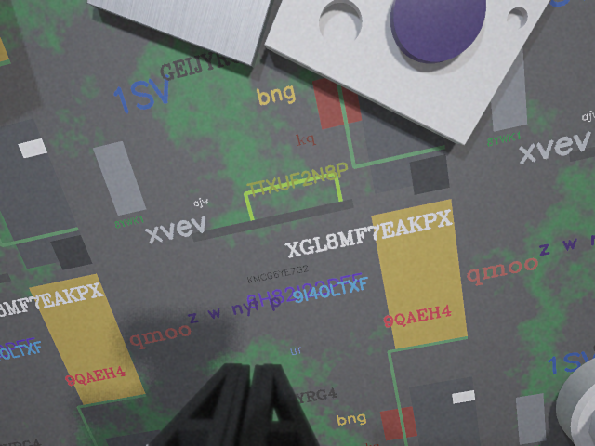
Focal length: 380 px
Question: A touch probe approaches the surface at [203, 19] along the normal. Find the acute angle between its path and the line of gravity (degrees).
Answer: 0

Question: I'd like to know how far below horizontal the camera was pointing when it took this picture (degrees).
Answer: 73

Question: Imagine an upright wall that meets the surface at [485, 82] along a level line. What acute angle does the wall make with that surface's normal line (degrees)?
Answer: 0

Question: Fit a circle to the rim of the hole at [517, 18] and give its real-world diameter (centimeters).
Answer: 1.1

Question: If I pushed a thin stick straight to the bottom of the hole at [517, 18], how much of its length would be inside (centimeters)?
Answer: 0.5

